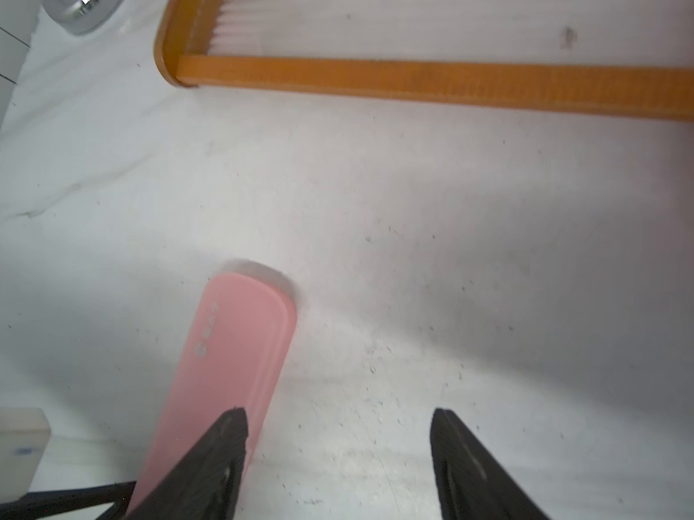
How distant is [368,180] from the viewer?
208 millimetres

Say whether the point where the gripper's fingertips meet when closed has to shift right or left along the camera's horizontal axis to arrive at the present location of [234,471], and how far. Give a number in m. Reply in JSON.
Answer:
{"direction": "left", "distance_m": 0.032}

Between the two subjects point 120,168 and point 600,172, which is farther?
point 120,168

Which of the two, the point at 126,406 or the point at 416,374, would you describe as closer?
the point at 416,374

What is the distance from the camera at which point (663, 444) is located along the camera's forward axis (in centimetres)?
14.1

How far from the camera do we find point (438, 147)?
196 millimetres

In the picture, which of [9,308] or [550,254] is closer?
[550,254]

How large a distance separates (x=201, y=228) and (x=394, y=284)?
0.561 ft

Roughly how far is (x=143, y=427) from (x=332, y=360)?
176mm

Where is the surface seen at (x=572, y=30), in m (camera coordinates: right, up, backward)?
(0.133, 0.127, -0.176)

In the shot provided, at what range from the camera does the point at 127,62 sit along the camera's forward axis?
323 millimetres

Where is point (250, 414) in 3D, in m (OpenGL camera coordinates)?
(-0.067, -0.100, -0.201)

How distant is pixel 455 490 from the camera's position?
8.5 cm

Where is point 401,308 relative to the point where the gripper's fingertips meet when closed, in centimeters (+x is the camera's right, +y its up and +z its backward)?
(3.6, 2.2, -9.3)

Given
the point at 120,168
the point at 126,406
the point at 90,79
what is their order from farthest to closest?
the point at 90,79
the point at 120,168
the point at 126,406

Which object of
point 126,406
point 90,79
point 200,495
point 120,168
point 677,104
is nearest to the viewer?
point 200,495

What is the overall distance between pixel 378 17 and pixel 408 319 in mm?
209

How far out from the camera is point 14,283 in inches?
12.79

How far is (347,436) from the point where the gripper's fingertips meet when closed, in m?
0.106

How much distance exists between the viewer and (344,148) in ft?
0.713

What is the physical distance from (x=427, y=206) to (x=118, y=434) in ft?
0.996

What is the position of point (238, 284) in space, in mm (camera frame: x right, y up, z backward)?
(-83, -18, -221)

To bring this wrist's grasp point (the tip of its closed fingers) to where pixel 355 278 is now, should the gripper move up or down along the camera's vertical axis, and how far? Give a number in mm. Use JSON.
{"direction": "up", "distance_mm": 39}

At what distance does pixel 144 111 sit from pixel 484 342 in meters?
0.369

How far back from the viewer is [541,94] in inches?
6.45

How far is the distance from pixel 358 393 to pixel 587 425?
0.396ft

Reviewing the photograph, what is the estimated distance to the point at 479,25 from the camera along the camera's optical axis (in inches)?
7.63
